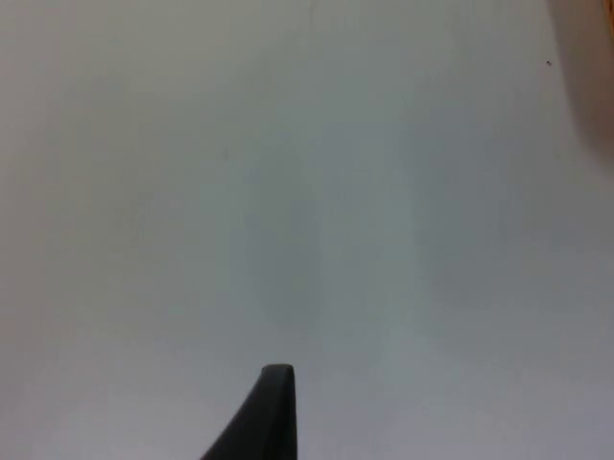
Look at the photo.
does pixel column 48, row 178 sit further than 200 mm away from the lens Yes
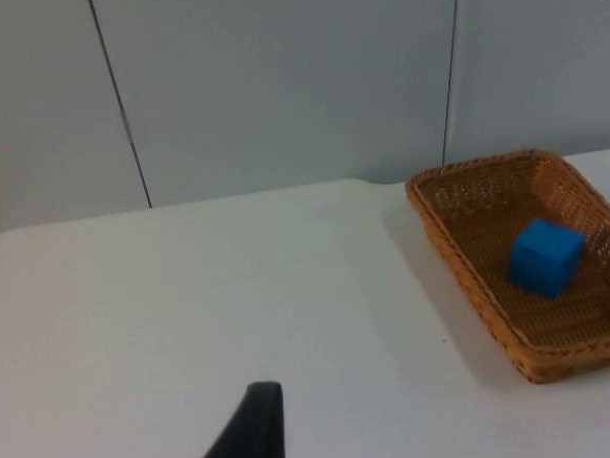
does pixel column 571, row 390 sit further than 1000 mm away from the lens No
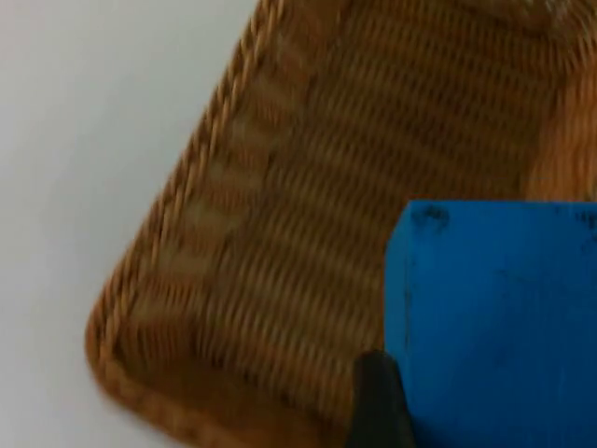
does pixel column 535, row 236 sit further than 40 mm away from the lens Yes
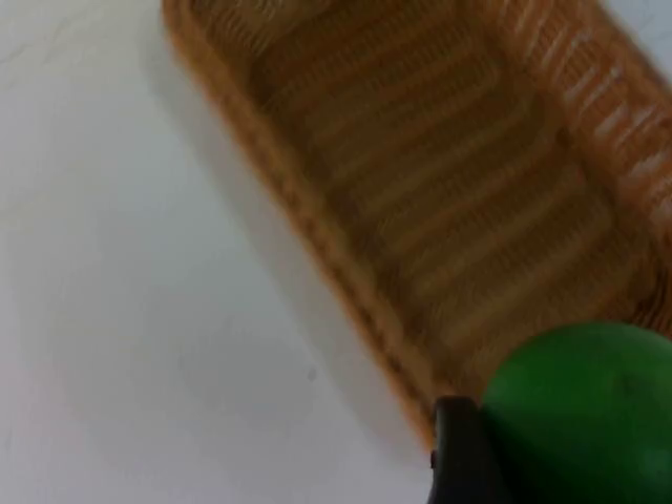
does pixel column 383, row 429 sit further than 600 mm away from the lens No
